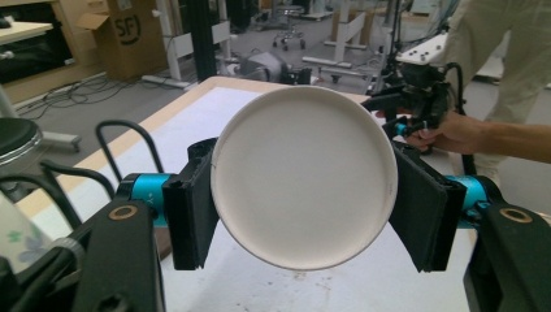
(1) Can you measure the spot at (161, 148) to the spot at (458, 141) (mm)? Return JSON.
Solution: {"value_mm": 464}
(2) camera to the spot at (259, 63) distance pls
Measure in mm. Return JSON.
Solution: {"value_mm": 2004}
(3) Report the point-to-point distance between the spot at (294, 258) and the spot at (35, 228). Measure in mm. Return JSON.
Solution: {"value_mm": 218}
(4) Of the spot at (294, 258) and the spot at (435, 154), which lies nearer to the camera? Return JSON.
Solution: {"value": "spot at (294, 258)"}
(5) Which of the two, the spot at (161, 148) or the spot at (35, 228), is further from the camera? Return JSON.
Solution: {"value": "spot at (161, 148)"}
(6) how far between the spot at (435, 154) and the spot at (259, 63)
Measure in mm. Return JSON.
Solution: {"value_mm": 1722}
